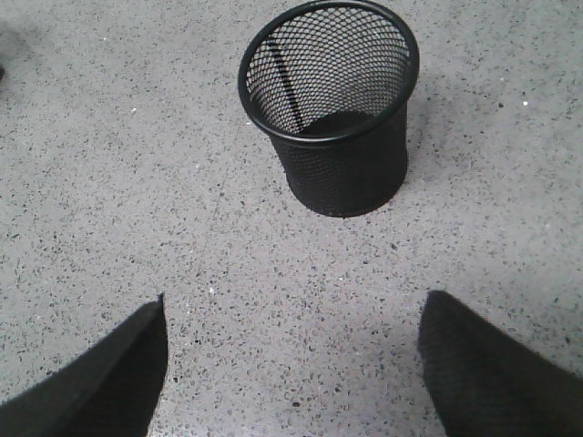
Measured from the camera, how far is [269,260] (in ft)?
0.94

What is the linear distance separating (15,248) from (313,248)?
0.22 meters

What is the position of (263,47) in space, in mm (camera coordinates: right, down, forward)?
(-17, -87, 242)

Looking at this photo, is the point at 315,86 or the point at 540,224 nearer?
the point at 540,224

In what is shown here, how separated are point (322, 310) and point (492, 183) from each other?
13.1cm

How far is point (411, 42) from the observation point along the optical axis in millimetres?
218

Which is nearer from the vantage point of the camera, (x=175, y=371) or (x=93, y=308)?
(x=175, y=371)

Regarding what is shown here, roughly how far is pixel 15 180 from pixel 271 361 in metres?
0.26

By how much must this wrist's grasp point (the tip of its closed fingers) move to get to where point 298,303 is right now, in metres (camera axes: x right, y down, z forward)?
(0.001, 0.026, 0.154)

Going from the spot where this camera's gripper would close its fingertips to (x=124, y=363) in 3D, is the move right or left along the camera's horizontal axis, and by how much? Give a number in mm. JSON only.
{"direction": "left", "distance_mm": 34}

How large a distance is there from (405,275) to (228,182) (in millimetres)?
138

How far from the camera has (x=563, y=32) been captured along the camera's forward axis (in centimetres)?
31.4

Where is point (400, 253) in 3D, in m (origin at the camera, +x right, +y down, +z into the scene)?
(0.064, 0.027, 0.271)

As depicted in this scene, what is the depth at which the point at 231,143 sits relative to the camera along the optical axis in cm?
33.2

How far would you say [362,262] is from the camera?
0.27m

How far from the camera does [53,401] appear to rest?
0.07 metres

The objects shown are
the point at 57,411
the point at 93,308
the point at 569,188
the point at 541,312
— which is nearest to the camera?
the point at 57,411

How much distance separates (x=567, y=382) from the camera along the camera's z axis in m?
0.07

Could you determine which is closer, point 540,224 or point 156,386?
point 156,386

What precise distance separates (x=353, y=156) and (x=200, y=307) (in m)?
0.14

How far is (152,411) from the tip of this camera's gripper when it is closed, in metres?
0.04

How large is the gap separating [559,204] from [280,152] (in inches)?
6.58

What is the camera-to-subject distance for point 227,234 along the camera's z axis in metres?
0.30

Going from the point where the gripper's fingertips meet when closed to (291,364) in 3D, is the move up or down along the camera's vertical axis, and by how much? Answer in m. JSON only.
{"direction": "down", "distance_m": 0.057}

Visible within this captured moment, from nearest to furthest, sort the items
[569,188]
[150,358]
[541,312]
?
[150,358] → [541,312] → [569,188]

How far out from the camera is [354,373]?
0.814ft

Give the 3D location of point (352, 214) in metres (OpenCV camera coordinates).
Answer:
(0.037, 0.003, 0.285)
